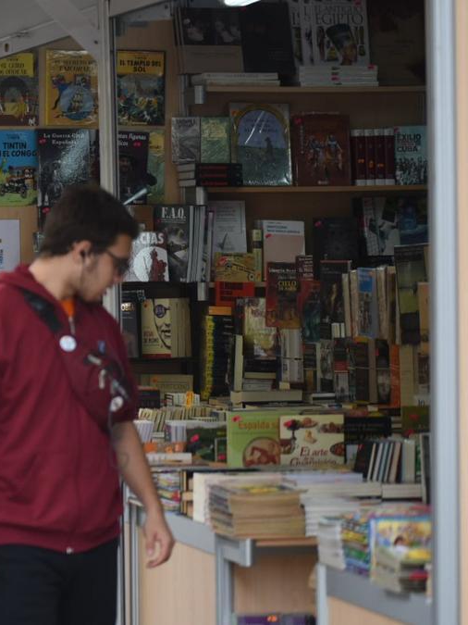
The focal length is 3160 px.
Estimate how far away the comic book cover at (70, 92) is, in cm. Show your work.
Edge pixels: (71, 50), (71, 126)
Actual span ≈ 32.2 cm
Span in the image = 126 - 50 = 76 px
Distance from the camera = focal length · actual span / span in the image = 3160 · 32.2 / 76 = 1338.8 cm
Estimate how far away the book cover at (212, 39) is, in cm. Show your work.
Edge pixels: (175, 39), (241, 39)
Actual span ≈ 28.9 cm
Span in the image = 241 - 175 = 66 px
Distance from the camera = focal length · actual span / span in the image = 3160 · 28.9 / 66 = 1383.7 cm
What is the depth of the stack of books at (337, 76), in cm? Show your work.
Edge pixels: (296, 76), (377, 76)
Actual span ≈ 36.5 cm
Span in the image = 377 - 296 = 81 px
Distance from the camera = focal length · actual span / span in the image = 3160 · 36.5 / 81 = 1424.0 cm
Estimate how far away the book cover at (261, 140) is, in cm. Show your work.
Edge pixels: (261, 104), (261, 186)
Actual span ≈ 36.6 cm
Span in the image = 186 - 104 = 82 px
Distance from the camera = focal length · actual span / span in the image = 3160 · 36.6 / 82 = 1410.4 cm
